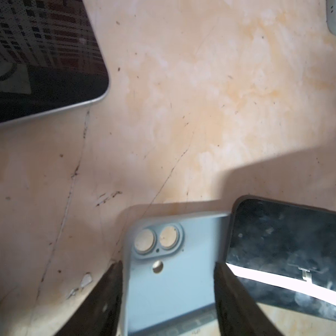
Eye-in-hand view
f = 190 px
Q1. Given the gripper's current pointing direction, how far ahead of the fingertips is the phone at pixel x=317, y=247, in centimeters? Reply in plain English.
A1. The approach-axis offset between the TCP and the phone at pixel x=317, y=247 is 3.4 centimeters.

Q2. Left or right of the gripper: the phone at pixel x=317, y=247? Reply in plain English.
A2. In this image, the phone at pixel x=317, y=247 sits on the gripper's right.

